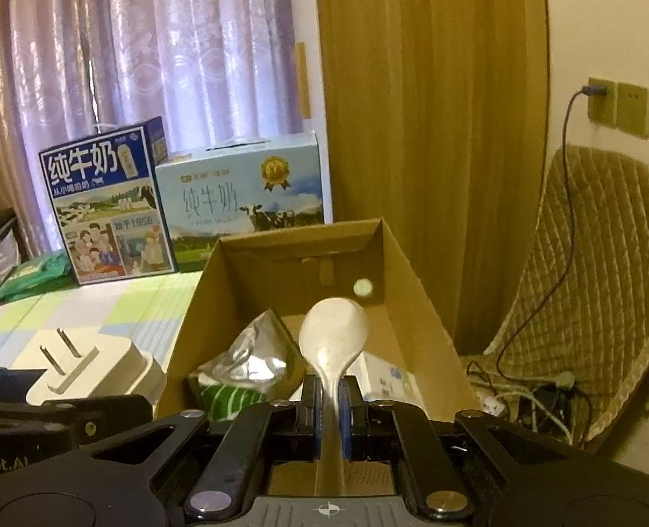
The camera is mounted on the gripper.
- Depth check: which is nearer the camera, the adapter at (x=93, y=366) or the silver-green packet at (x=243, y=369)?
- the adapter
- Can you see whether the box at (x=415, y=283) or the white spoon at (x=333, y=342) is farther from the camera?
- the box
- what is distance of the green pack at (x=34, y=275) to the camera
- about 66.3 cm
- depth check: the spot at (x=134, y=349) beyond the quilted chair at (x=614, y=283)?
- no
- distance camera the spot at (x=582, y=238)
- about 64.0 cm
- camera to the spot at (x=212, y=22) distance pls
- about 130.1 cm
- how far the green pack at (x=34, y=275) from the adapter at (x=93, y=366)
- about 70.1 cm
